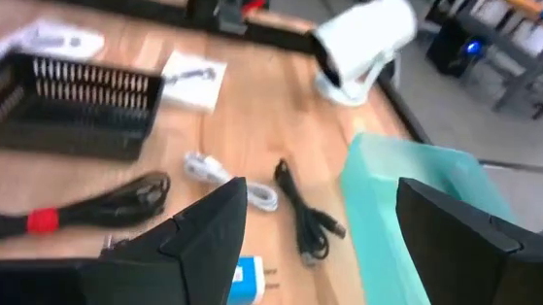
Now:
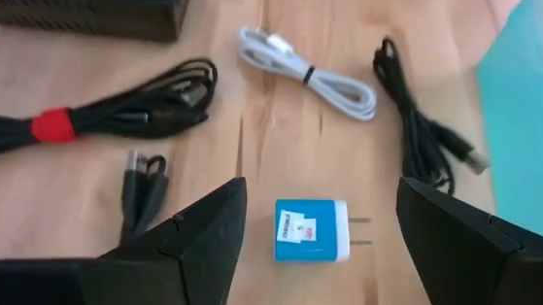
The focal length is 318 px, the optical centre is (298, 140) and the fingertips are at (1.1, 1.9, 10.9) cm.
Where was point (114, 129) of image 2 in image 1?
[91, 221]
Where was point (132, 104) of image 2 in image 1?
[107, 203]
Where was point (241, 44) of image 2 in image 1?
[185, 162]
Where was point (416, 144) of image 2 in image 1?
[304, 224]
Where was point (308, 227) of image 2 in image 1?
[237, 272]
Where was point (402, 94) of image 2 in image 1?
[294, 194]
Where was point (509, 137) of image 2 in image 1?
[359, 216]
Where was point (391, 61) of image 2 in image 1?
[285, 174]
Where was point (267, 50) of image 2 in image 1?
[204, 166]
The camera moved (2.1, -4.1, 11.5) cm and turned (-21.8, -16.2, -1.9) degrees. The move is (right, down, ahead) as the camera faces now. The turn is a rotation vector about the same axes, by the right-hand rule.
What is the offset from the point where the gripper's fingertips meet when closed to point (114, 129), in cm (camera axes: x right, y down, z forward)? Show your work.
Same point in image 1: (91, 221)
Lens distortion: small
Without the rotation = (91, 221) rotated by (21.8, 16.2, 1.9) degrees = (204, 90)
Shift in x = 204 − 114 = 90 px
Pixels from centre = 204 − 298 = -94 px
Depth = (focal length × move right − pixels from centre × move ahead) ÷ shift = (318 × 2.1 − (-94) × 11.5) ÷ 90 = (667.8 − (-1081)) ÷ 90 = 1748.8 ÷ 90 = 19.4 cm
Right of the camera ≈ -11.4 cm
Down from the camera ≈ -0.6 cm
From the fingertips = (right, down, depth) − fingertips = (-11.4, -0.6, 19.4) − (1.1, 1.9, 10.9) = (-12.5, -2.5, 8.5) cm
Would closing now pinch that exact spot? no
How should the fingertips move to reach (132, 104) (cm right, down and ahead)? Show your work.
Same point in image 1: (107, 203)
Lens distortion: small
Without the rotation = (107, 203) rotated by (21.8, 16.2, 1.9) degrees = (215, 75)
Shift in x = 215 − 132 = 83 px
Pixels from centre = 215 − 298 = -83 px
Depth = (focal length × move right − pixels from centre × move ahead) ÷ shift = (318 × 2.1 − (-83) × 11.5) ÷ 83 = (667.8 − (-954.5)) ÷ 83 = 1622.3 ÷ 83 = 19.5 cm
Right of the camera = (x − centre x) × depth ÷ focal length = (132 − 298) × 19.5 ÷ 318 = -10.2 cm
Down from the camera = (y − centre y) × depth ÷ focal length = (104 − 140) × 19.5 ÷ 318 = -2.2 cm
From the fingertips = (right, down, depth) − fingertips = (-10.2, -2.2, 19.5) − (1.1, 1.9, 10.9) = (-11.3, -4.1, 8.6) cm
Would closing now pinch that exact spot? no
